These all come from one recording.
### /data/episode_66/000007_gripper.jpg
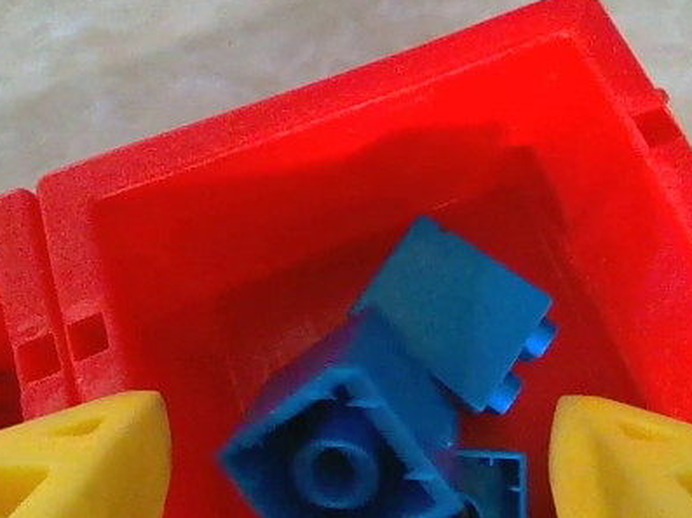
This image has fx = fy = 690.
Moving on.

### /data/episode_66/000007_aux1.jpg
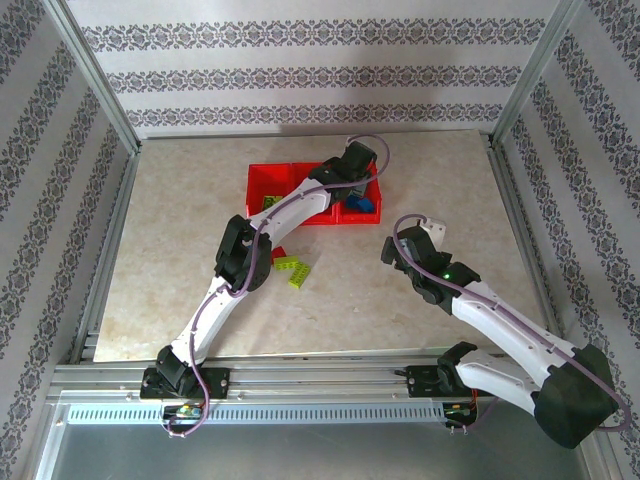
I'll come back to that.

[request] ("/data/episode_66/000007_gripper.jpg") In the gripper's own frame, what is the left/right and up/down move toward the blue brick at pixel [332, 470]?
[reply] 0.5 centimeters left, 3.6 centimeters down
